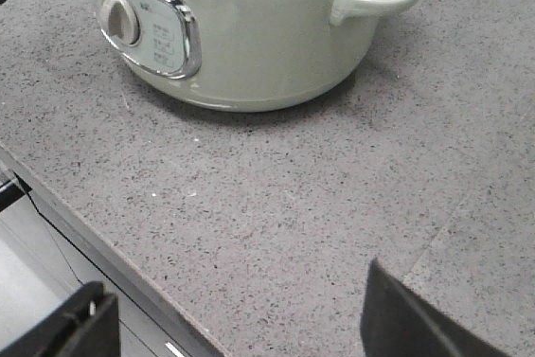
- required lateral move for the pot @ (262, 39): right
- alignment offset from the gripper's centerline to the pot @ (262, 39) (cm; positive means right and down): 1.8, -5.1
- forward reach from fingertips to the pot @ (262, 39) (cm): 23.9
